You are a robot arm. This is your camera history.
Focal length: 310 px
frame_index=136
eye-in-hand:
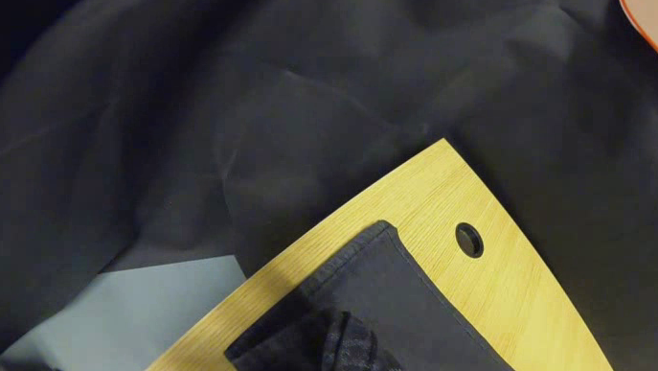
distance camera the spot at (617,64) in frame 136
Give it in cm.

23.9 centimetres

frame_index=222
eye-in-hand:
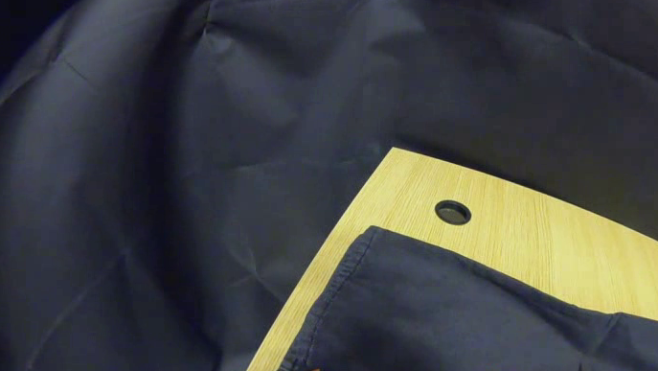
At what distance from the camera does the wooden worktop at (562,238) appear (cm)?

30.1 centimetres

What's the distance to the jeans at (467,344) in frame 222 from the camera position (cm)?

19.4 centimetres

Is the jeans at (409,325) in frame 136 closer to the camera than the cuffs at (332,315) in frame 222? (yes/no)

no

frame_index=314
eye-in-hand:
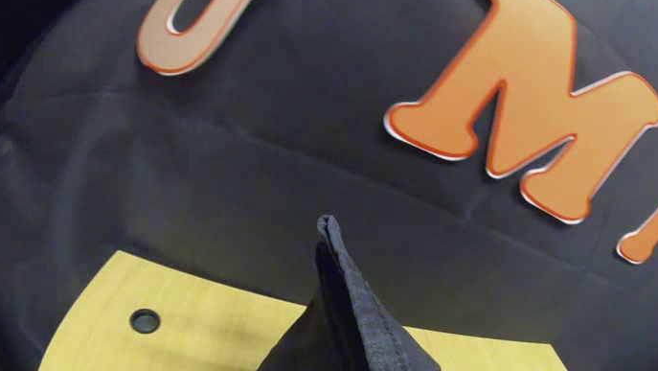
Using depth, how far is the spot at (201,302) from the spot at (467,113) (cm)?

59.8 centimetres

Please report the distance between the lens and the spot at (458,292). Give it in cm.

51.2 centimetres

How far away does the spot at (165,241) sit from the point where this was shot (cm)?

50.2 centimetres

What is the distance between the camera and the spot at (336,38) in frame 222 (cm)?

44.2 centimetres

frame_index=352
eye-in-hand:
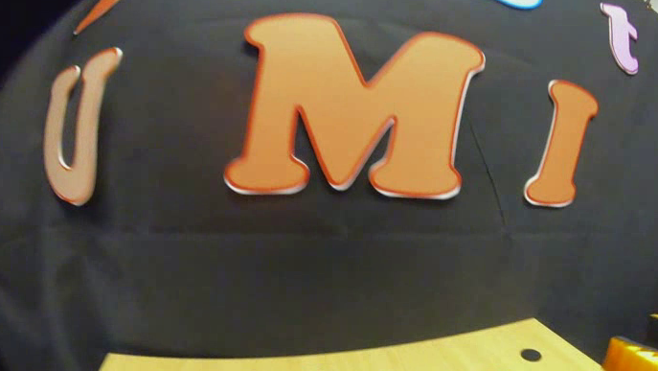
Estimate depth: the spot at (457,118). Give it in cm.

43.4 centimetres

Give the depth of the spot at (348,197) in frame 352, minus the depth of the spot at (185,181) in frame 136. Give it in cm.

-17.1 centimetres

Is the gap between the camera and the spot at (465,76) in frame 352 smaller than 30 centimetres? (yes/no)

no

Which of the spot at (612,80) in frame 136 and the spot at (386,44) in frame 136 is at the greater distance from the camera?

the spot at (386,44) in frame 136

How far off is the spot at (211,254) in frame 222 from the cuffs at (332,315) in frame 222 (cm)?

41.6 centimetres

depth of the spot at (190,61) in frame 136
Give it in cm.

40.0 centimetres

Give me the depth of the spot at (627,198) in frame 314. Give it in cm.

36.5 centimetres

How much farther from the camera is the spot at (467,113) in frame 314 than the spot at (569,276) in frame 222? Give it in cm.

11.2 centimetres

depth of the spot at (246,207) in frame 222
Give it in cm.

55.6 centimetres

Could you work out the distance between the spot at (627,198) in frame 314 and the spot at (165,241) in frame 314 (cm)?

85.4 centimetres

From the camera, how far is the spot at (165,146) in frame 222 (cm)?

43.5 centimetres

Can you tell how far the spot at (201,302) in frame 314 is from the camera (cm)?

54.6 centimetres

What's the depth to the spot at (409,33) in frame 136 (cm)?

42.5 centimetres

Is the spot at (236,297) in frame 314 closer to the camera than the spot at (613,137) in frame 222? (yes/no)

no

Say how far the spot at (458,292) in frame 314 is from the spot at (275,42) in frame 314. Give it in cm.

56.5 centimetres

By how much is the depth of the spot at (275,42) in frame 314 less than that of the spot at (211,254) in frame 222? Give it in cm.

23.0 centimetres

